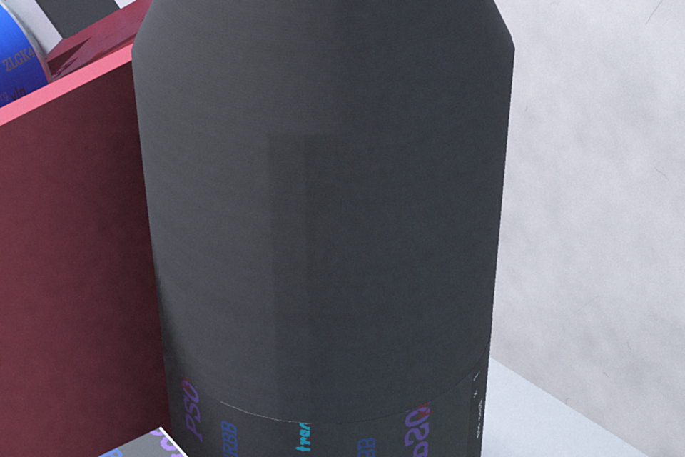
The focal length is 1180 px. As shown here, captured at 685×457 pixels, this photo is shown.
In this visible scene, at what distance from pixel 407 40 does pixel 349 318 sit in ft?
0.21

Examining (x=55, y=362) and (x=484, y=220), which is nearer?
(x=484, y=220)

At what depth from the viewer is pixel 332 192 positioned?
244 mm

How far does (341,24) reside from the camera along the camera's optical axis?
234 mm

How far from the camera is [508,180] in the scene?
86.5 centimetres

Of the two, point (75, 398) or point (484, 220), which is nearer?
point (484, 220)

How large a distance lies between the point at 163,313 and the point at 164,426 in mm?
76

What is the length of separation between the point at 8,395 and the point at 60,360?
1.7cm

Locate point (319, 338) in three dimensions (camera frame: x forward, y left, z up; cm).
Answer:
(26.5, 0.5, -2.5)

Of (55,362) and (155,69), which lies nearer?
(155,69)

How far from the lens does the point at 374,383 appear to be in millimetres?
274

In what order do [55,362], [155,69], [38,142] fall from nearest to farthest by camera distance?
[155,69] → [38,142] → [55,362]

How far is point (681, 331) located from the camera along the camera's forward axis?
79.4cm

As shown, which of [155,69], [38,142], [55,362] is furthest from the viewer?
[55,362]

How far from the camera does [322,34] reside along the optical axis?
0.23 meters

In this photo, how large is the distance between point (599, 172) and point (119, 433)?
52.2cm

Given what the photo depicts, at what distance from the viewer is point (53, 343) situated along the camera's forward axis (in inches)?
11.98

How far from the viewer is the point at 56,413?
0.31 meters

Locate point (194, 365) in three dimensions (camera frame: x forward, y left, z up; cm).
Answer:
(28.6, 3.6, -3.3)

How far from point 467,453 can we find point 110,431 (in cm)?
10.2

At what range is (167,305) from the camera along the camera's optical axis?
11.33 inches

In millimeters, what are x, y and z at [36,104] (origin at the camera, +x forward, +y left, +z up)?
(274, 71, 29)
